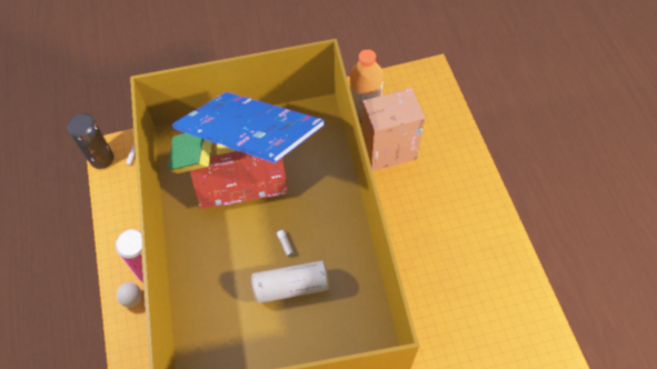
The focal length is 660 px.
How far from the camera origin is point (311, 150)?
134.6 centimetres

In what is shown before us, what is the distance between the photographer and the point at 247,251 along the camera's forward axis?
1242mm

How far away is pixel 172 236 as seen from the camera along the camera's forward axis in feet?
4.13

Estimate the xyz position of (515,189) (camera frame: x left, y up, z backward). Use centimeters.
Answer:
(-59.4, -1.6, -217.5)

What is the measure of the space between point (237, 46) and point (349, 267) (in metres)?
1.49

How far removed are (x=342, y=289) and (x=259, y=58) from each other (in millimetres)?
463

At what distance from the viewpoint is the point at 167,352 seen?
3.589ft

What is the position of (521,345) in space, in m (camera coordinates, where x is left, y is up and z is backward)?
(-0.326, -0.272, -1.155)

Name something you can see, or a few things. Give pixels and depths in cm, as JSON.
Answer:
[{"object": "sponge", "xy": [188, 153], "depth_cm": 118.7}, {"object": "bottle", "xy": [365, 80], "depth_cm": 125.6}, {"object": "can", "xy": [290, 281], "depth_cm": 115.8}]

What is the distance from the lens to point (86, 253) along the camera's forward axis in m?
2.09

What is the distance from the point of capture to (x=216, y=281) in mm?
1214

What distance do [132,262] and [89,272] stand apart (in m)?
1.04

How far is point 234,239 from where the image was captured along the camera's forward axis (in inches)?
49.38

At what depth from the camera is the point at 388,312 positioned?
118.2 centimetres

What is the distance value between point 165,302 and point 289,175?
0.35 meters
